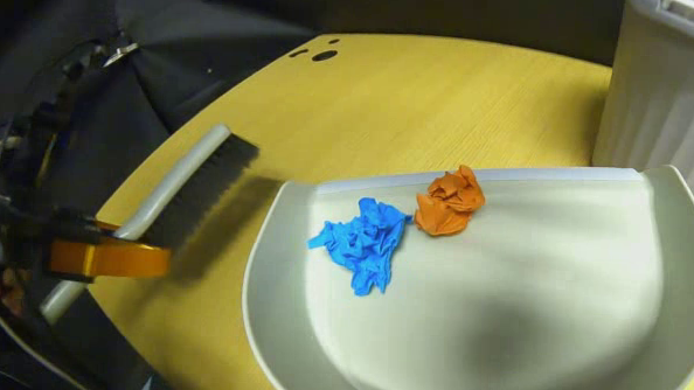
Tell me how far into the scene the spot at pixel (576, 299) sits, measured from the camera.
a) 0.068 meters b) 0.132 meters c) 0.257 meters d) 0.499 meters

b

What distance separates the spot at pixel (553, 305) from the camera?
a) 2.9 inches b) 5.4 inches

b

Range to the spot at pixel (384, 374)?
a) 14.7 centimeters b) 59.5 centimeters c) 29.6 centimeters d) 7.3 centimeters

a

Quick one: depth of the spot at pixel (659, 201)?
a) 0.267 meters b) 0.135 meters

b

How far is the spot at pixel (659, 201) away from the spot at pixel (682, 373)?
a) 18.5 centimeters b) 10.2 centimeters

b

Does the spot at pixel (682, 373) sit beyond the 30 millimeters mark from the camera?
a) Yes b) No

a

